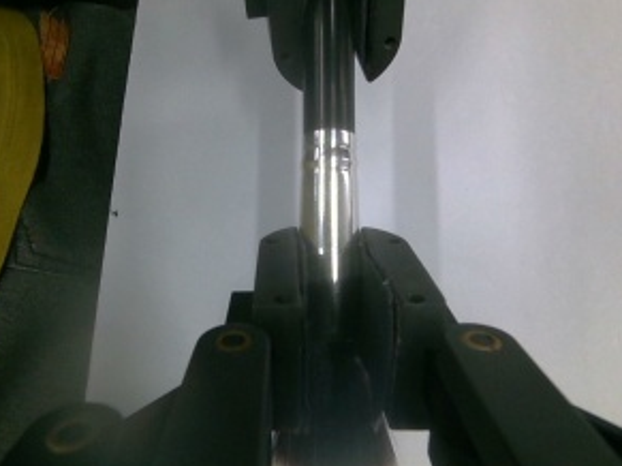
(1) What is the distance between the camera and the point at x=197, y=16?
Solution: 16.6 centimeters
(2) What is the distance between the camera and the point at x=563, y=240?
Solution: 15.7 centimeters
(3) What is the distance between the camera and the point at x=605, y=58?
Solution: 16.5 centimeters
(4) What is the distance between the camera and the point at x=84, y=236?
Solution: 24.0 centimeters
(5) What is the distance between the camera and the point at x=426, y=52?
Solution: 16.5 centimeters
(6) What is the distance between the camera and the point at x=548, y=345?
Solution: 15.3 centimeters
